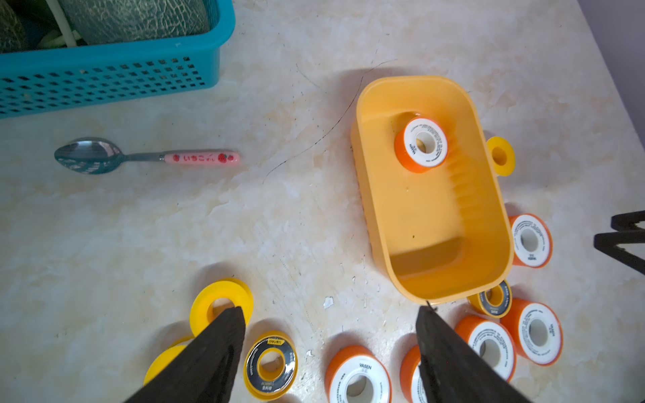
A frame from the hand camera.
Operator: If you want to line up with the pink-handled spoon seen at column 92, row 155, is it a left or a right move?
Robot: Left
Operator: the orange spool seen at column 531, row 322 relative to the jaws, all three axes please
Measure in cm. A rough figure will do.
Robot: Right 27 cm; down 19 cm; forward 13 cm
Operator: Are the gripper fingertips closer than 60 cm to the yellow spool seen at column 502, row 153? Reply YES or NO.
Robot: YES
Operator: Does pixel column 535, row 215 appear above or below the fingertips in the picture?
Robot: Above
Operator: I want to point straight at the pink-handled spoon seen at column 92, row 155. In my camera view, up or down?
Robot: Up
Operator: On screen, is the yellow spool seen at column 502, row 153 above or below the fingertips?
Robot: Above
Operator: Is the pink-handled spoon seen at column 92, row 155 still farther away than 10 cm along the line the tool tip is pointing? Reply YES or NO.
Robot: YES
